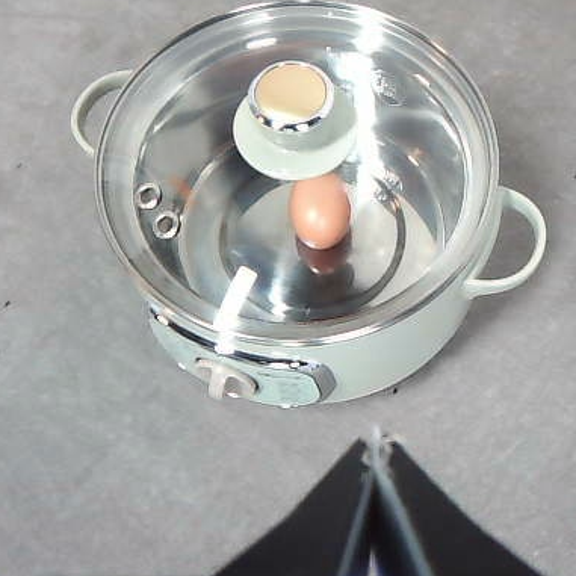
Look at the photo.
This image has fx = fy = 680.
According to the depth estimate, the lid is 457 mm from the camera.
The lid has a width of 236 mm.
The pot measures 232 mm across.
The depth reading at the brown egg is 446 mm.
